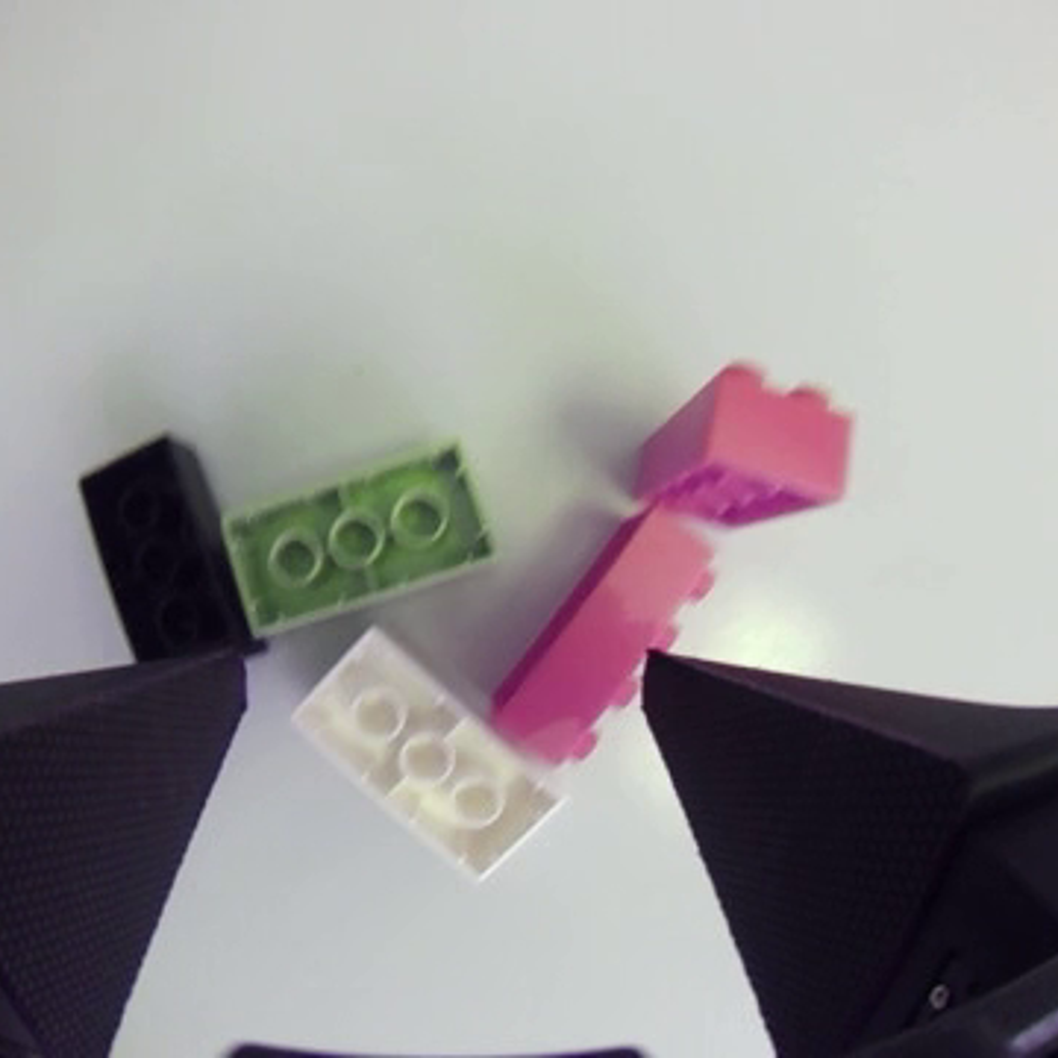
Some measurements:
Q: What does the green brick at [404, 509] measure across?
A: 3.0 cm
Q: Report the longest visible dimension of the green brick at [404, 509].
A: 6.1 cm
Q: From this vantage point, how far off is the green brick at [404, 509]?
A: 16.0 cm
